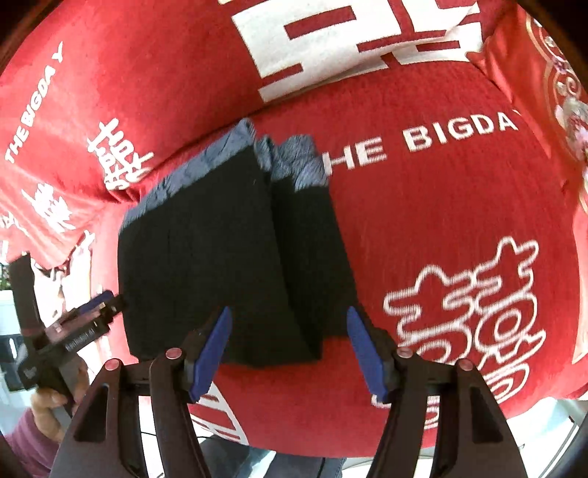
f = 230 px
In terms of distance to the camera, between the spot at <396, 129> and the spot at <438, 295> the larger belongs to the spot at <396, 129>.
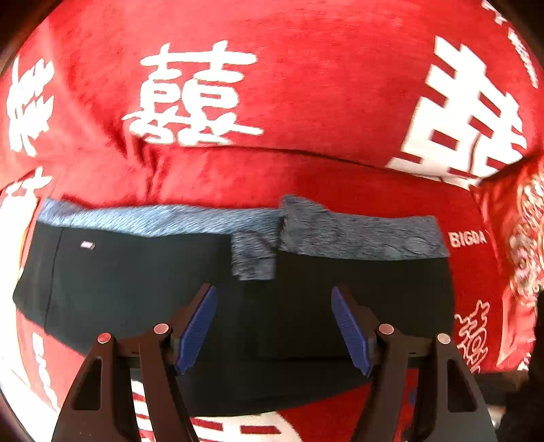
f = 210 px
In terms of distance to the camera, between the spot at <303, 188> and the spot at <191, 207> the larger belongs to the spot at <303, 188>.
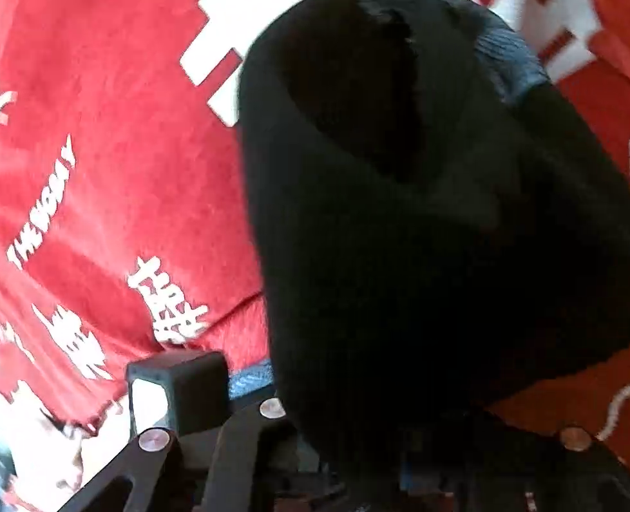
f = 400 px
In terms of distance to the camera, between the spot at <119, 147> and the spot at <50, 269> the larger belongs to the spot at <50, 269>.
